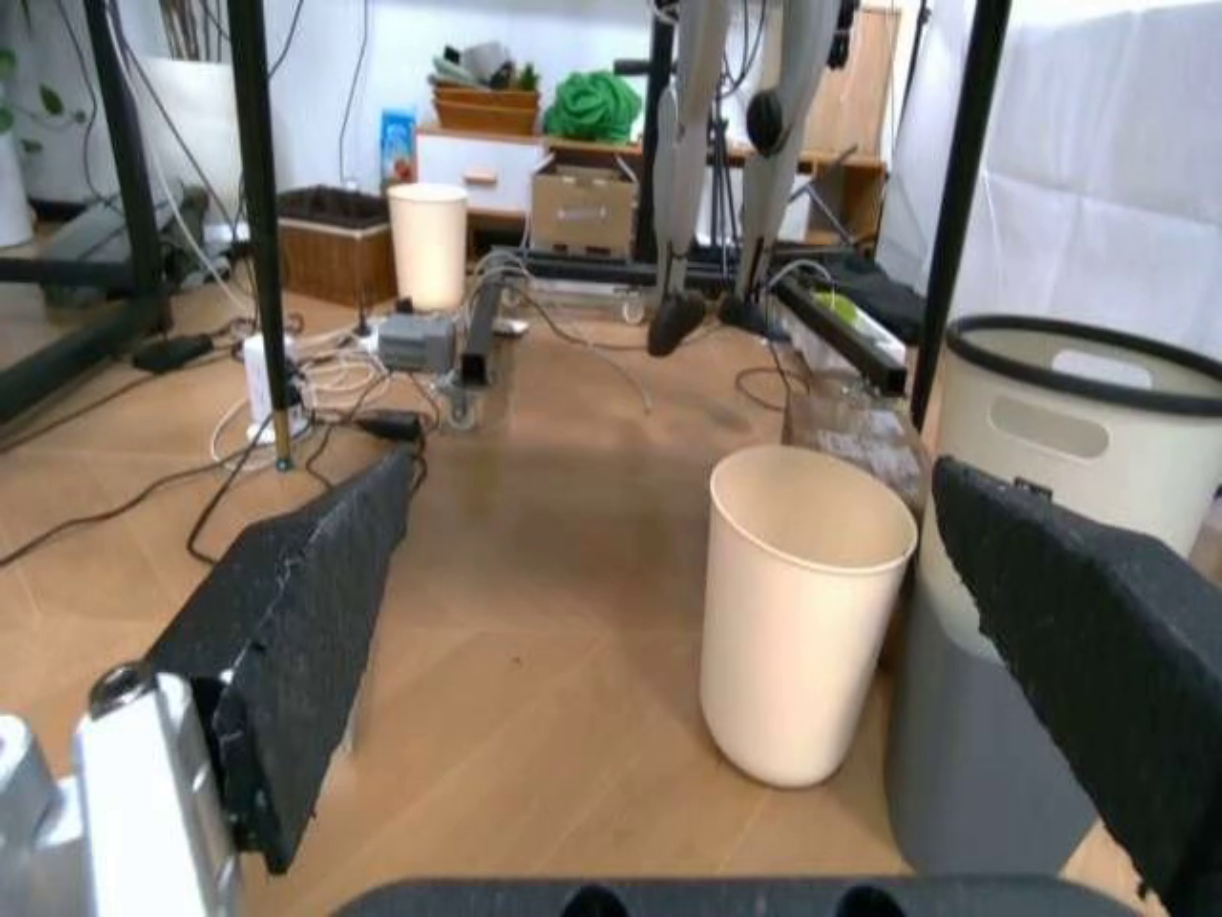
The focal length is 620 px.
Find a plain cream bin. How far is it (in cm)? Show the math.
Position in the image: (833, 587)
Endpoints: (706, 612), (887, 621)
Size in pixels = sqrt((887 - 706)^2 + (621 - 612)^2) = 181 px
Actual size ≈ 19.3 cm
Depth = focal length * actual size / size in pixels = 620 * 19.3 / 181 = 66.1 cm
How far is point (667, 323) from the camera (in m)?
1.322
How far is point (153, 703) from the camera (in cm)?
6.5
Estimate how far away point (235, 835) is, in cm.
7.6
